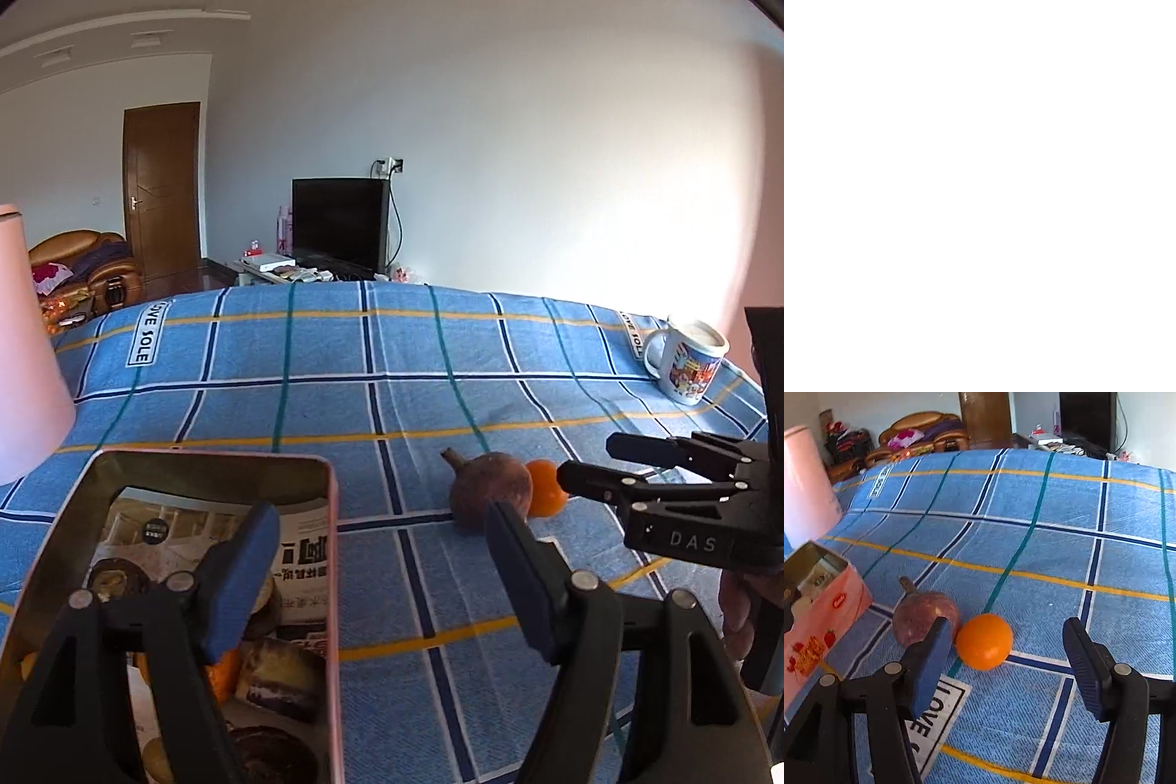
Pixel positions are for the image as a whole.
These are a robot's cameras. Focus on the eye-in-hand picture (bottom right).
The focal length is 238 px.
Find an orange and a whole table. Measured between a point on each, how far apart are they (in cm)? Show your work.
Orange: at (985, 641), depth ≈ 13.9 cm
Whole table: at (1042, 534), depth ≈ 25.8 cm
Gap across the image ≈ 9.4 cm
Depth gap = 25.8 - 13.9 = 11.9 cm
Distance = √(gap across the image² + depth gap²) = √(9.4² + 11.9²) = 15.2 cm
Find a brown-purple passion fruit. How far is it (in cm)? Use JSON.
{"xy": [922, 619], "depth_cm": 13.6}
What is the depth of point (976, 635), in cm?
14.1
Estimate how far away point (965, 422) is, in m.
3.673
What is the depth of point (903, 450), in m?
2.758
